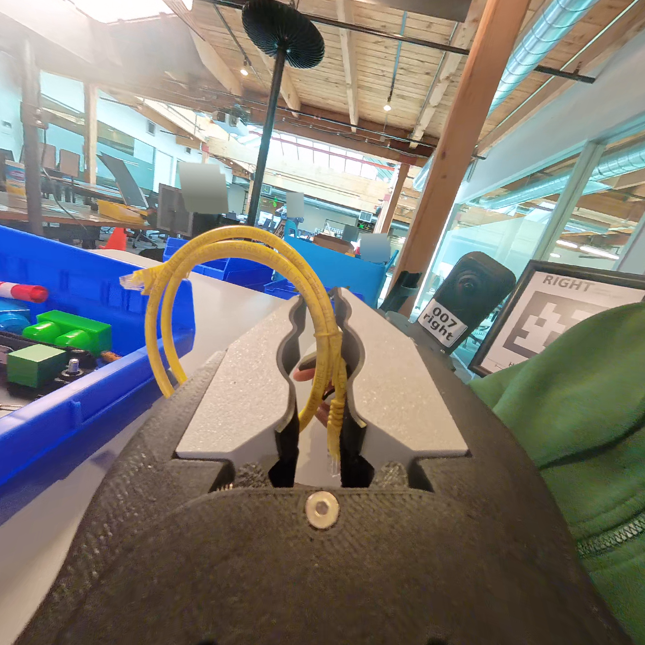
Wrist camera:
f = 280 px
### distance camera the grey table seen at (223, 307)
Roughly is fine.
Close to 22 inches.

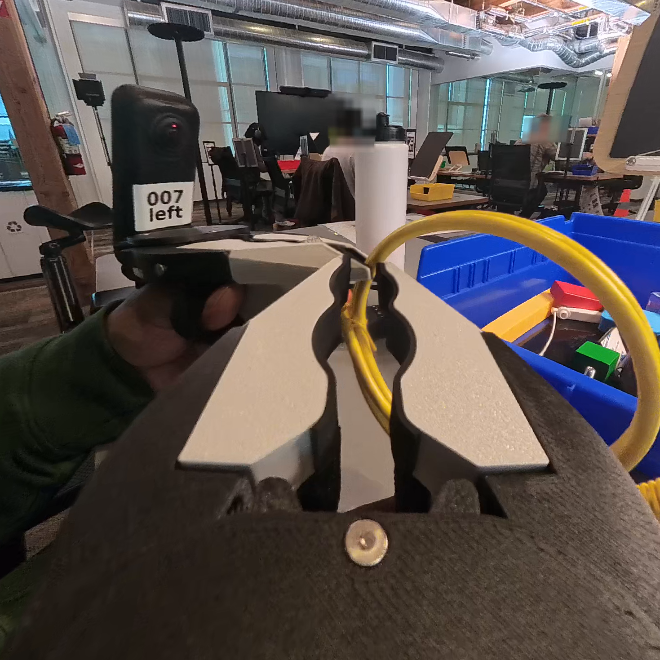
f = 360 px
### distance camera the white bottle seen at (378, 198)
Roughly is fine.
Close to 18 inches.

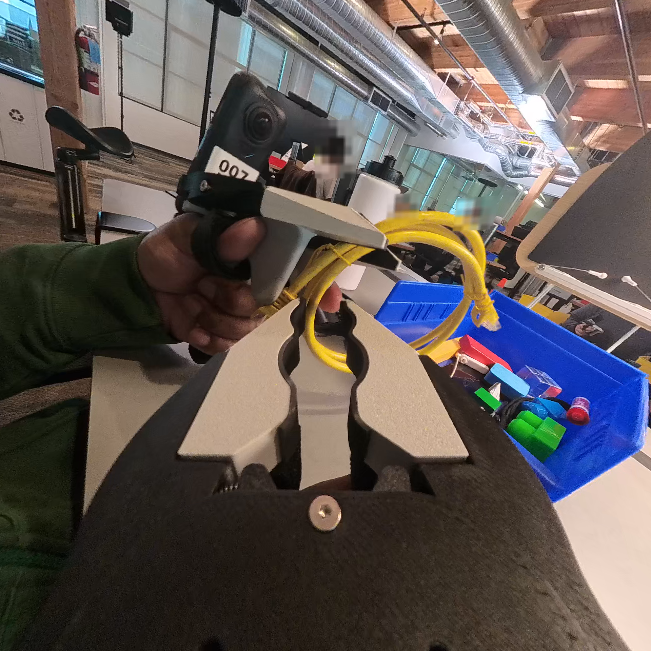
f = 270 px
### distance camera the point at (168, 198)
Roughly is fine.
Close to 23 inches.

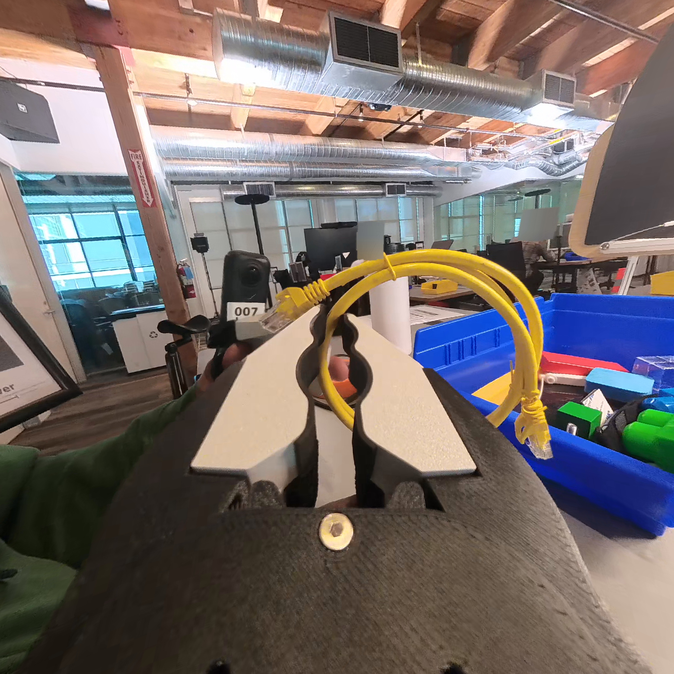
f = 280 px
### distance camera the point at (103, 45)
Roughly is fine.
Close to 87 inches.

